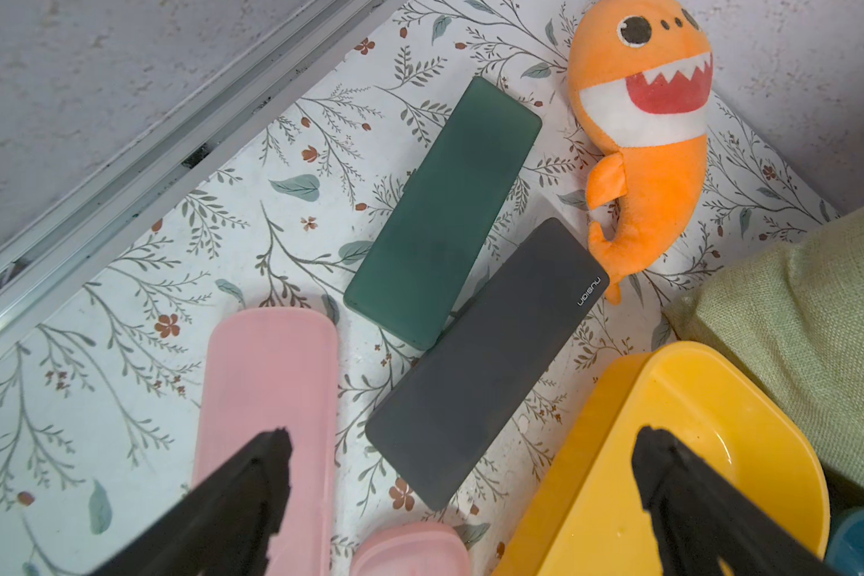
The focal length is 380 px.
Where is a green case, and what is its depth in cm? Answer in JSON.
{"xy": [403, 291], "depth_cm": 25.4}
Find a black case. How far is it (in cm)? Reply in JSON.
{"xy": [433, 427], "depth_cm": 24.0}
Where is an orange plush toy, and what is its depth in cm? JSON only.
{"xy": [643, 58], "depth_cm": 26.6}
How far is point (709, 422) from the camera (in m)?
0.308
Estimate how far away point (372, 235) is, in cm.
28.1
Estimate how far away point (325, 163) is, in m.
0.282
